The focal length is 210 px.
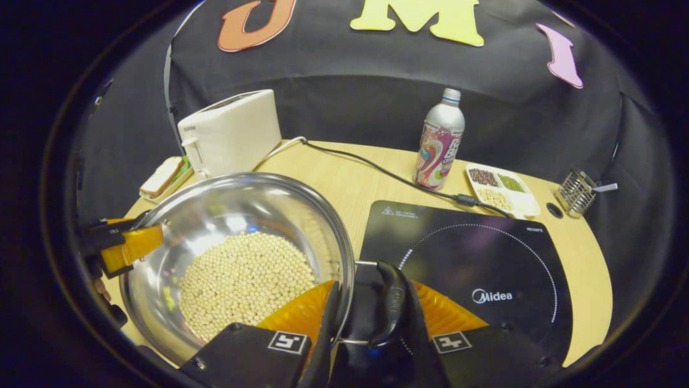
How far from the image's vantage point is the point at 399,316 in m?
0.093

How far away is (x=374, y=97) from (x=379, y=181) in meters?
0.308

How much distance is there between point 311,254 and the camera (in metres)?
0.196

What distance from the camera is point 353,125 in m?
0.571

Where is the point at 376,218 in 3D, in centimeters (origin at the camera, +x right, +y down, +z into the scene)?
(3.7, 3.2, 23.0)

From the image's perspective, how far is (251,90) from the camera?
1.702ft

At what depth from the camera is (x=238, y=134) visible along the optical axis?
1.067 feet

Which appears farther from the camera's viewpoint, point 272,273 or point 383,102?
point 383,102

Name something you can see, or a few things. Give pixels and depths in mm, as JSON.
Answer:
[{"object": "printed metal bottle", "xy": [439, 140], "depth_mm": 287}]

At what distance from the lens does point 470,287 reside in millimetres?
149

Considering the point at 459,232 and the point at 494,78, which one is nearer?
the point at 459,232

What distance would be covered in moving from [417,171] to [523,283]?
0.273 metres

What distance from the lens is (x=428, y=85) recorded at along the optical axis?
441 mm

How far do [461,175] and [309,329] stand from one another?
0.423 meters

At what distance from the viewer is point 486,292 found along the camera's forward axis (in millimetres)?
140

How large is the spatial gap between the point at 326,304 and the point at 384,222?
0.141 metres

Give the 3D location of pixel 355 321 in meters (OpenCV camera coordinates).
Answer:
(0.005, 0.110, 0.128)

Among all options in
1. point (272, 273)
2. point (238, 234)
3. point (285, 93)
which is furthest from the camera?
point (285, 93)
